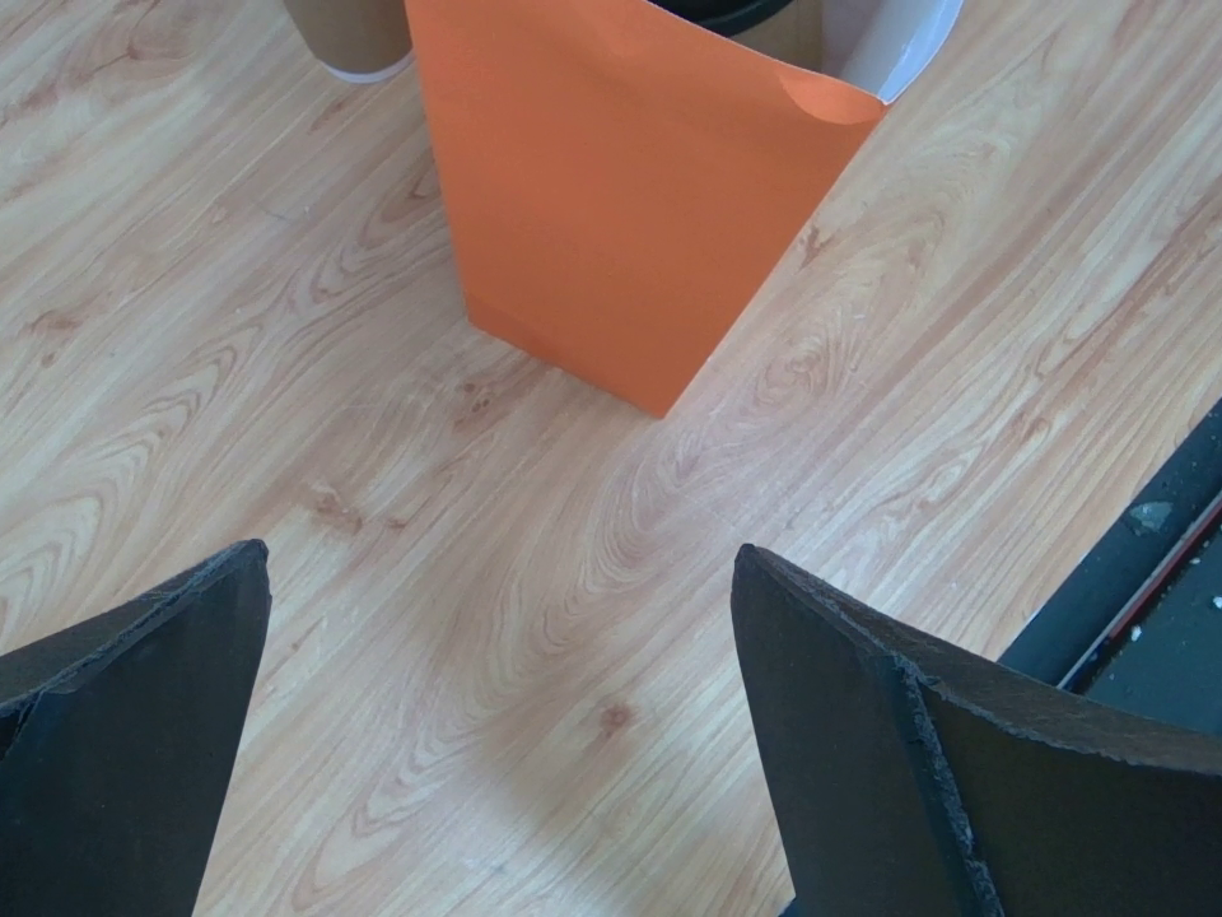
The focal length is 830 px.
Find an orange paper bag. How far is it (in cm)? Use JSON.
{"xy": [647, 150], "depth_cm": 20.3}
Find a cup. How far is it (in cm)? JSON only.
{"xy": [358, 52], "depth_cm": 42.4}
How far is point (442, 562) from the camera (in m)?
0.41
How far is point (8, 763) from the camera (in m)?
0.07
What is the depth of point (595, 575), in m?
0.41
